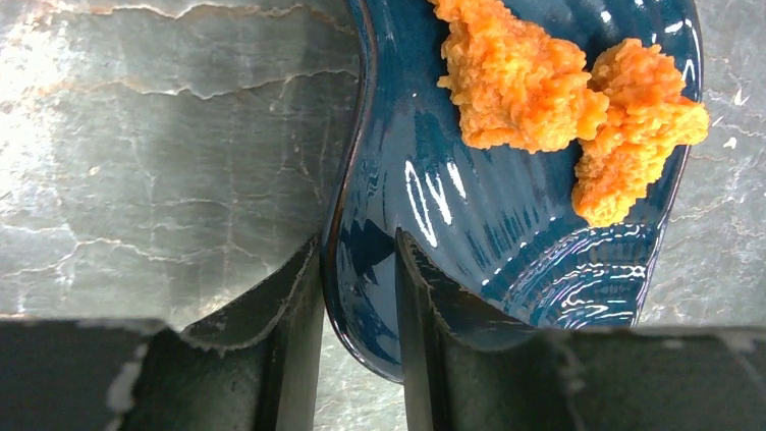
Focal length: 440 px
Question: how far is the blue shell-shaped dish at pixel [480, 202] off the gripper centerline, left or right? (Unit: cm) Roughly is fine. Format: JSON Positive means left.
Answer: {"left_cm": -5}

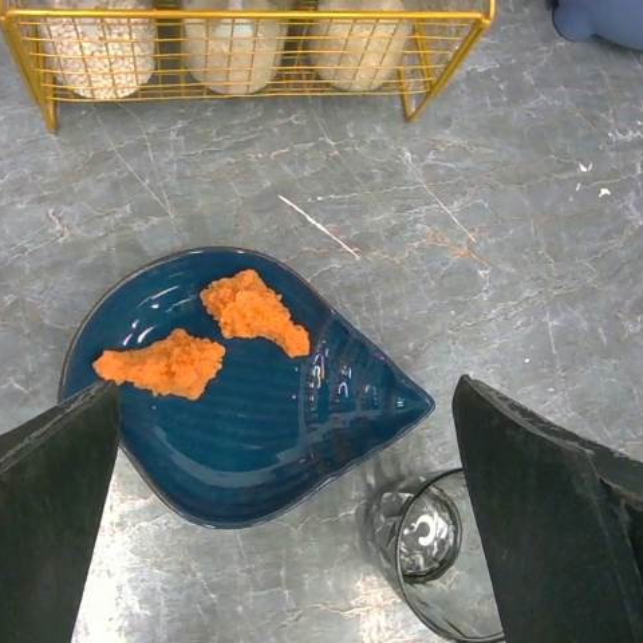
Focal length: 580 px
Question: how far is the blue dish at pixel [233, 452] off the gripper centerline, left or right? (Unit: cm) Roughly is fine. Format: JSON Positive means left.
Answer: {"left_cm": 3}

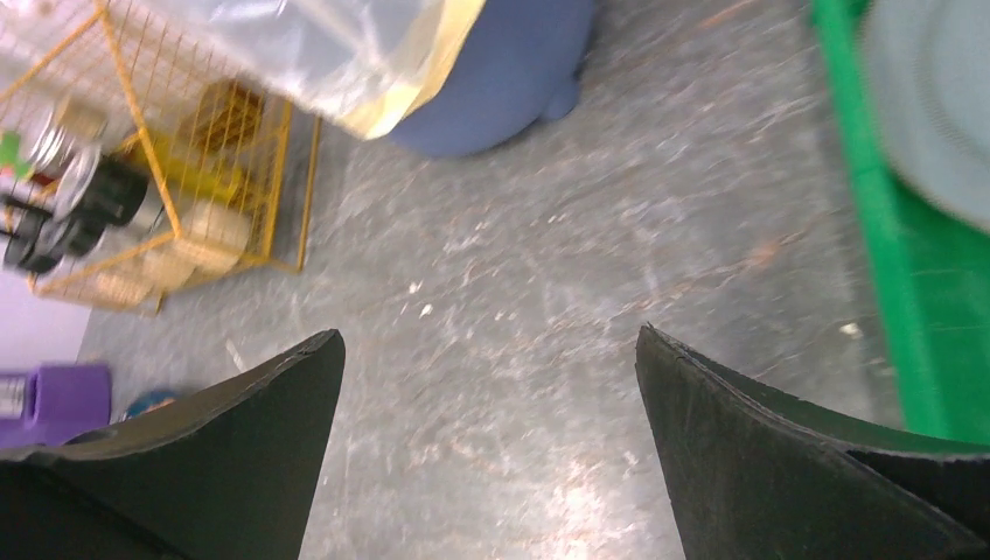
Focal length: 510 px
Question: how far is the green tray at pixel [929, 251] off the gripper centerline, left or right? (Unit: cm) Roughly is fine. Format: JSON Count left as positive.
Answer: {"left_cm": -21}

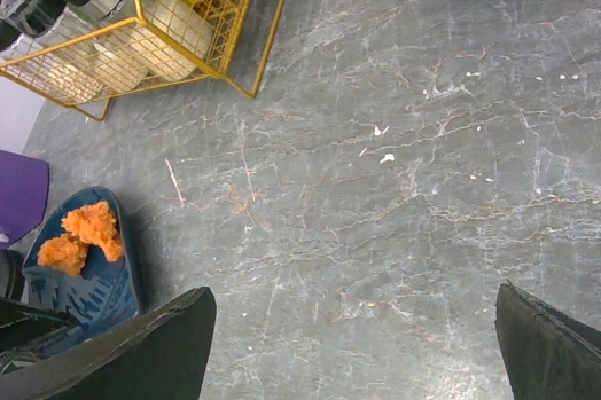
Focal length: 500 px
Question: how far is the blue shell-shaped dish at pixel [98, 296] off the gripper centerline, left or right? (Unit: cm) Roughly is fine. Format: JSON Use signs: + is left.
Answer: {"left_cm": 23}

